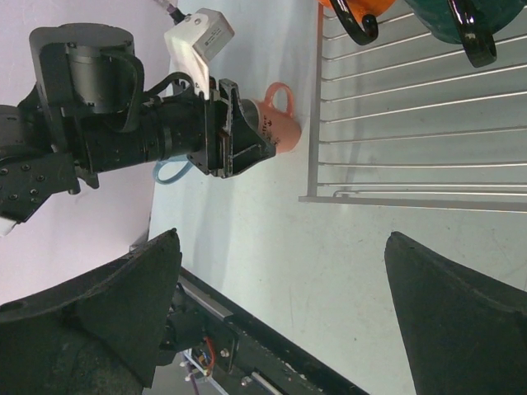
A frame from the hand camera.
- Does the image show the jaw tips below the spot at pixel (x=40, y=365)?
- No.
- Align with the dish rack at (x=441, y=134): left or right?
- I'd say right.
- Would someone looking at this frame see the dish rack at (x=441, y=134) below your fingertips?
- No.
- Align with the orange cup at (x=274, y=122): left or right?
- I'd say left.
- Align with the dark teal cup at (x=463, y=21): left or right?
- I'd say right.
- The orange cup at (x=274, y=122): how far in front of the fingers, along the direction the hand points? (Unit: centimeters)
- 26.1 centimeters along the approach axis.
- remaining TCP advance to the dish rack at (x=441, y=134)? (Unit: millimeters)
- That'd be 195 millimeters.
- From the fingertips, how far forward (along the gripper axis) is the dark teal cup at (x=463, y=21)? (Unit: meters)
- About 0.168 meters along the axis.
